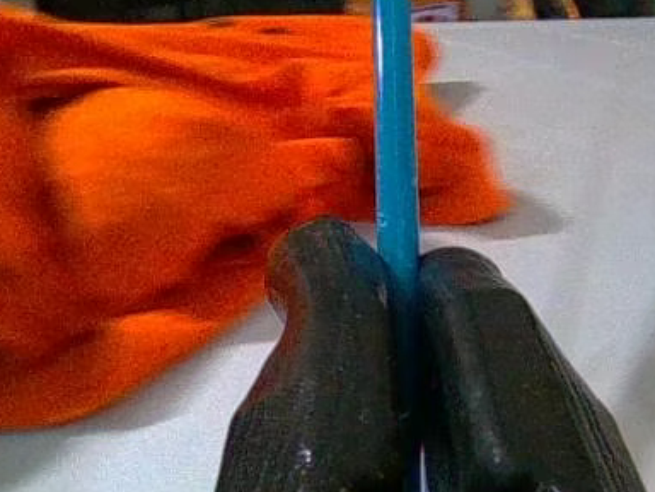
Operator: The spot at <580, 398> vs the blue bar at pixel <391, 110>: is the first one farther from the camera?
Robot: nope
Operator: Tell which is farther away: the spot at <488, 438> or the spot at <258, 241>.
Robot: spot at <258, 241>
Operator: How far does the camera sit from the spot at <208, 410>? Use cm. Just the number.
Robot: 21.6
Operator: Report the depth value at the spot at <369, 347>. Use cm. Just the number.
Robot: 6.6
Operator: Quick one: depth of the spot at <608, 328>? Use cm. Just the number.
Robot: 25.0
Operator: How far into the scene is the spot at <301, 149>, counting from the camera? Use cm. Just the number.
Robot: 27.0
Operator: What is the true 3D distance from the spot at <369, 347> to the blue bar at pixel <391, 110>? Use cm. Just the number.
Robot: 4.7
